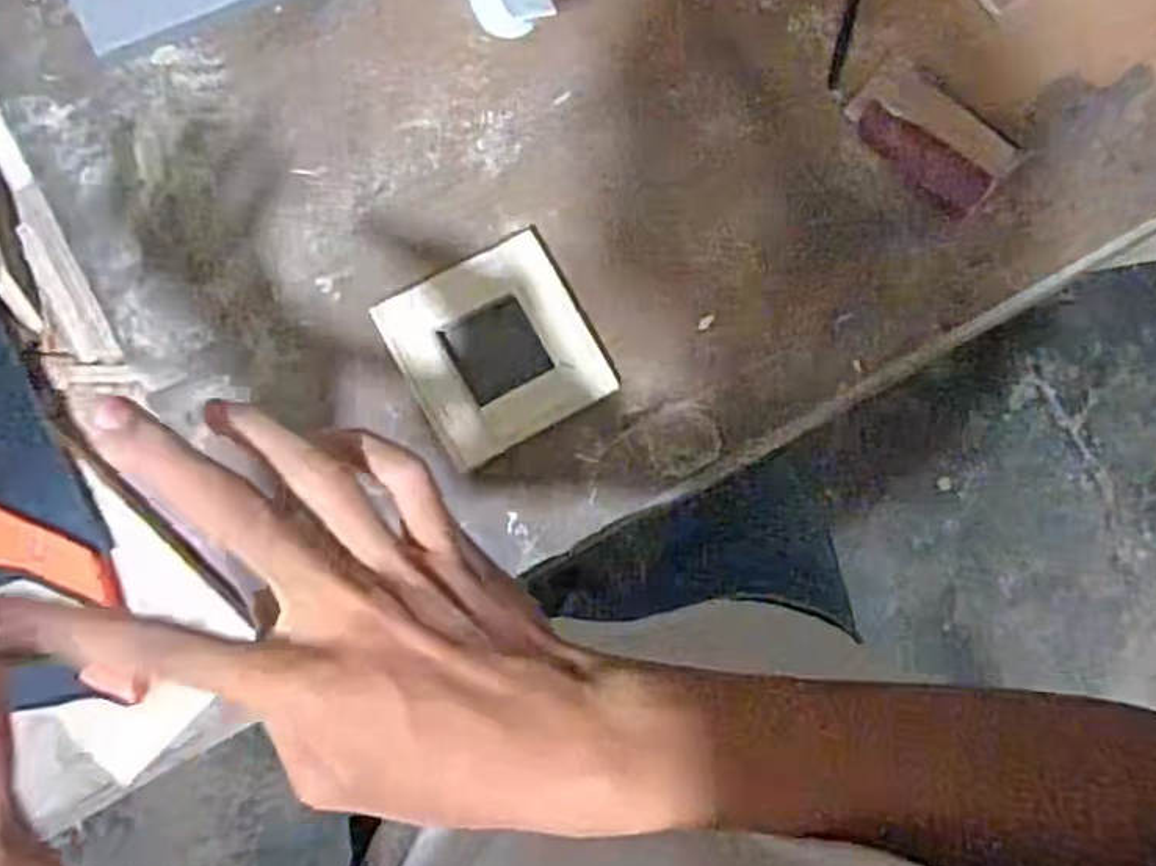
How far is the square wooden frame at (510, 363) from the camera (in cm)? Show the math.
Edge pixels: (449, 267), (542, 434)
Physical size ≈ 12.0 cm
Size in pixels = √((542 − 449)² + (434 − 267)²) = 191 px
Focal length ≈ 890 px
Depth = focal length × physical size / size in pixels = 890 × 12.0 / 191 = 55.9 cm
